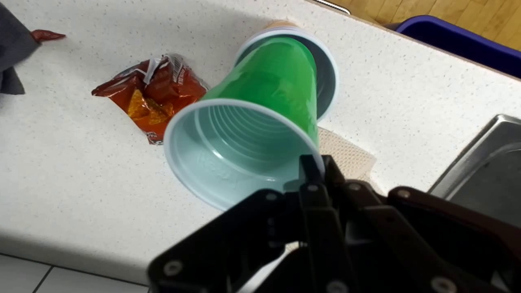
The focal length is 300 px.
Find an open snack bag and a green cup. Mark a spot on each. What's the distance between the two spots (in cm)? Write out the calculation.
Open snack bag: at (175, 83), depth ≈ 34.3 cm
Green cup: at (280, 81), depth ≈ 15.8 cm
Gap in the image plane ≈ 11.6 cm
Depth gap = 34.3 − 15.8 = 18.5 cm
Straight-line distance = √(gap in the image plane² + depth gap²) = √(11.6² + 18.5²) = 21.8 cm
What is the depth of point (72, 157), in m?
0.474
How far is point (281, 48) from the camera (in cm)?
21.6
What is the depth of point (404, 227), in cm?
9.4
